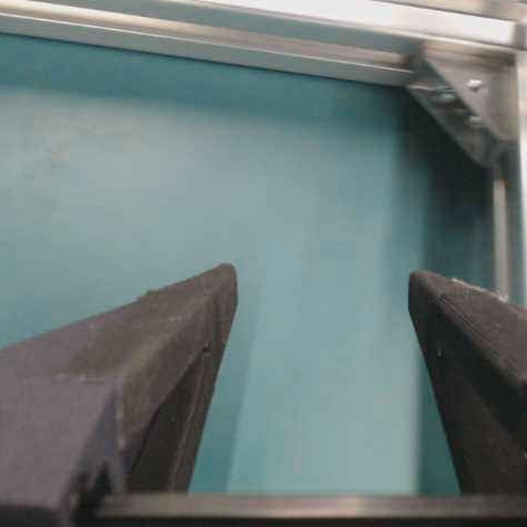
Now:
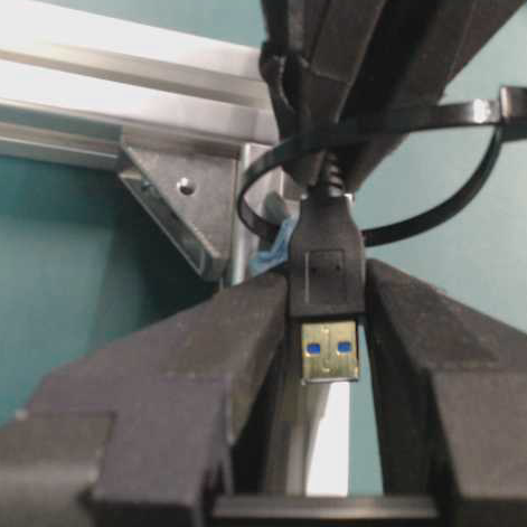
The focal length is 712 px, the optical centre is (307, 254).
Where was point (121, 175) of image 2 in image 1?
[410, 86]
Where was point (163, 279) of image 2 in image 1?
[444, 168]
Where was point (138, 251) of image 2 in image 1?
[423, 147]
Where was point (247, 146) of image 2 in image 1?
[519, 53]
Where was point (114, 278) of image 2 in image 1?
[407, 167]
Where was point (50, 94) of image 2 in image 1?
[372, 17]
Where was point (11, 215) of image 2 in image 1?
[327, 120]
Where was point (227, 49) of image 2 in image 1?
out of view
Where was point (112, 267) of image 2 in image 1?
[405, 159]
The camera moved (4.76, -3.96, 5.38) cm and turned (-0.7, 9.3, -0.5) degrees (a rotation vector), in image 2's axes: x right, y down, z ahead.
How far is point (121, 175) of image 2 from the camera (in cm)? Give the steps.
Same point in image 1: (410, 86)
Lens distortion: small
Corrected for the turn = (410, 86) rotated by (0.7, -9.3, 0.5) degrees = (295, 79)
Disparity in x = 295 - 121 = 174 px
Pixels from centre = 295 - 307 = -12 px
Depth = (focal length * move right - pixels from centre * move ahead) / disparity = (712 * 4.76 - (-12) * 5.38) / 174 = (3389.12 - (-64.56)) / 174 = 3453.68 / 174 = 19.8 cm
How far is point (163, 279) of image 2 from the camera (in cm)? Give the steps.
Same point in image 1: (444, 168)
Lens distortion: small
Corrected for the turn = (444, 168) rotated by (0.7, -9.3, 0.5) degrees = (328, 161)
Disparity in x = 328 - 163 = 165 px
Pixels from centre = 328 - 307 = 21 px
Depth = (focal length * move right - pixels from centre * move ahead) / disparity = (712 * 4.76 - 21 * 5.38) / 165 = (3389.12 - 112.98) / 165 = 3276.14 / 165 = 19.9 cm
